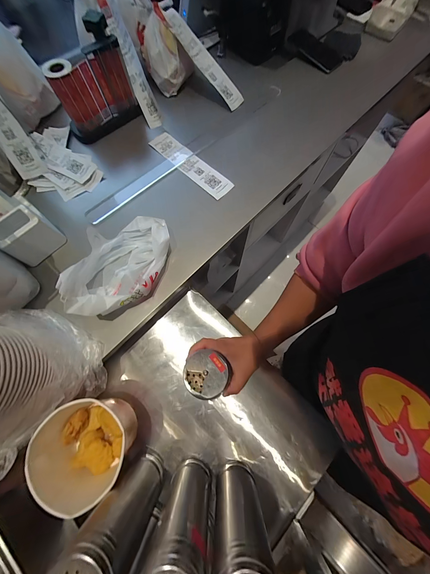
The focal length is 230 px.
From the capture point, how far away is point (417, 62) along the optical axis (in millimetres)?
701

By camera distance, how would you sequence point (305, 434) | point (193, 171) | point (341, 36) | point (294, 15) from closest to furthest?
point (305, 434), point (193, 171), point (294, 15), point (341, 36)

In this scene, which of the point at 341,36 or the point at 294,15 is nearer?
the point at 294,15

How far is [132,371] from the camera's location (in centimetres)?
44.3

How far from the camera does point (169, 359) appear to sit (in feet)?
1.47

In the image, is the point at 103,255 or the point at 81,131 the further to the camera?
the point at 81,131

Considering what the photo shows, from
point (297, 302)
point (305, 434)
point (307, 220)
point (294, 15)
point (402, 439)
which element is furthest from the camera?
point (307, 220)

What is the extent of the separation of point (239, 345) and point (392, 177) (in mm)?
302

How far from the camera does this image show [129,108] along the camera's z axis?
53.3 cm

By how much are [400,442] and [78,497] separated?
0.40 meters

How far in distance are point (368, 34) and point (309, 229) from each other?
0.87 metres

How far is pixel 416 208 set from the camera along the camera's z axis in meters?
0.17

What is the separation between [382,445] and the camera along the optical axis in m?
0.22

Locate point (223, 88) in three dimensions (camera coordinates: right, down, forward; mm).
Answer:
(21, -504, 536)

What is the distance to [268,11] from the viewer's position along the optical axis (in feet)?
1.63

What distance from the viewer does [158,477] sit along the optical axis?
0.39 m

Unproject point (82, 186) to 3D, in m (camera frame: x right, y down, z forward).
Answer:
(-0.291, -0.222, 0.486)

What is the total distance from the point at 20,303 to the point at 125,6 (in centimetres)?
67.7

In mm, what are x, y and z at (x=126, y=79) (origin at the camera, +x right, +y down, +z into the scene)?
(-203, -478, 491)

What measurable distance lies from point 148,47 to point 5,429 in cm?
80.2

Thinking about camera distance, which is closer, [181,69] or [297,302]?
[297,302]

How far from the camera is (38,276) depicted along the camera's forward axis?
1.421 ft

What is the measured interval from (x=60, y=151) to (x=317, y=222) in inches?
54.12
